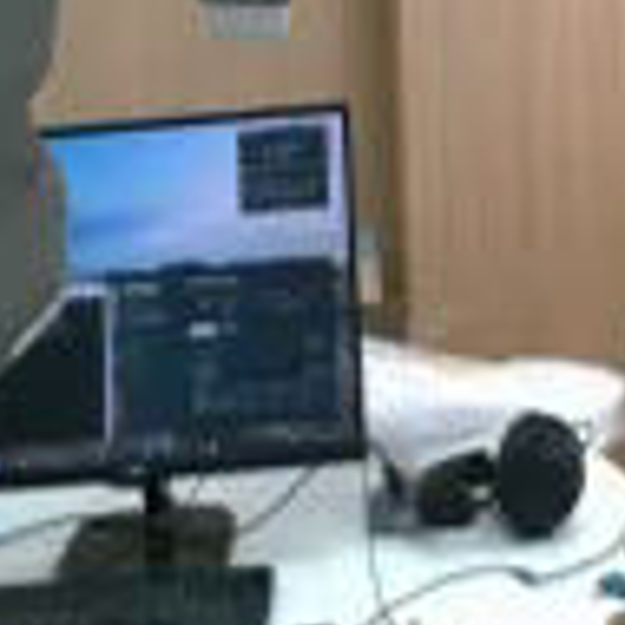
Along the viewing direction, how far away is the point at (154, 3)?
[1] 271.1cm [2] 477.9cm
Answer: [1]
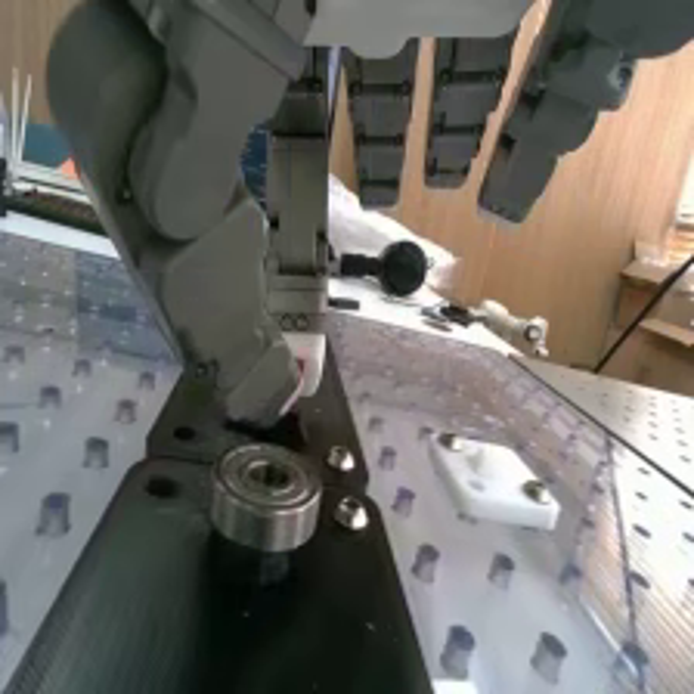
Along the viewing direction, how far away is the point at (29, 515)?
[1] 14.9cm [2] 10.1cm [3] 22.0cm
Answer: [2]
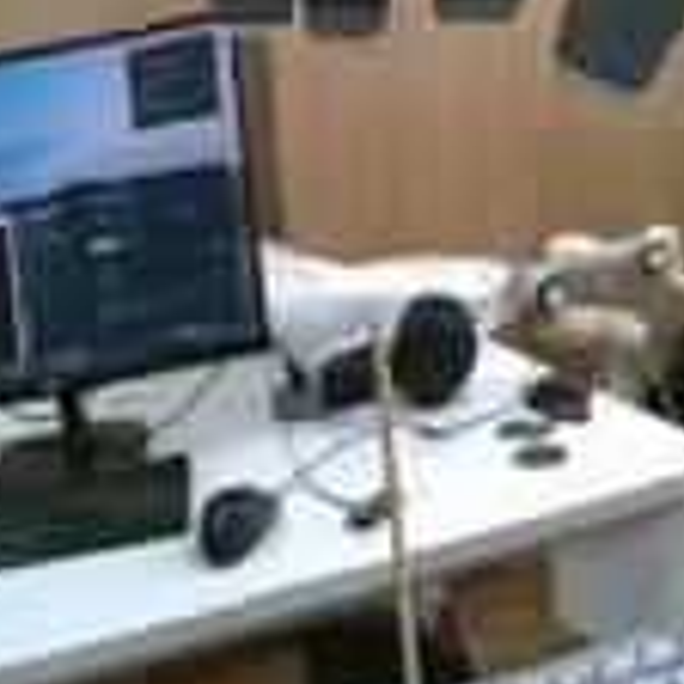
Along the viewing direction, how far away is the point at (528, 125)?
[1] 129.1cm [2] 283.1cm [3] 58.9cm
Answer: [2]
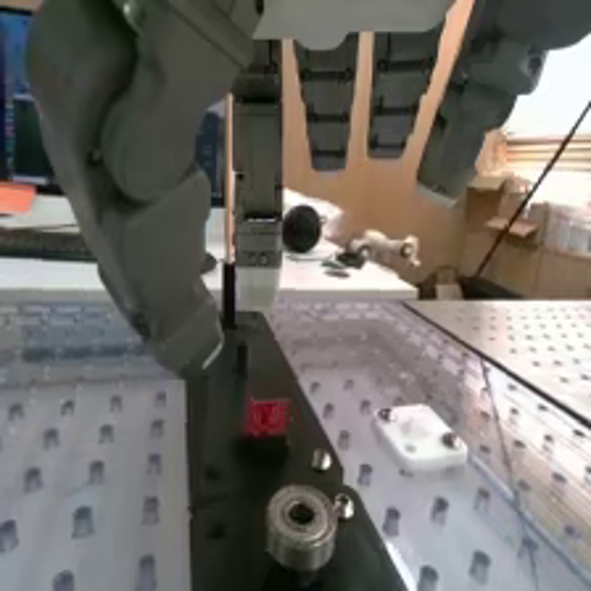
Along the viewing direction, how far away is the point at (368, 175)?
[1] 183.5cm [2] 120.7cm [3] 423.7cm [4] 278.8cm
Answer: [4]
